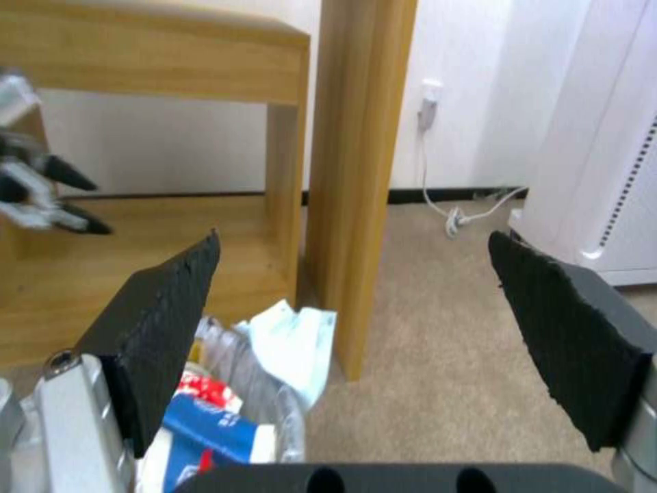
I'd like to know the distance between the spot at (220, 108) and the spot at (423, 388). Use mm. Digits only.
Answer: 855
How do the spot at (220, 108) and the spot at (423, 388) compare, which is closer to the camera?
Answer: spot at (423, 388)
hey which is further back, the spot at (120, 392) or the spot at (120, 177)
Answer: spot at (120, 177)
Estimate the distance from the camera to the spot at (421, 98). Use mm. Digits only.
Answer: 1283
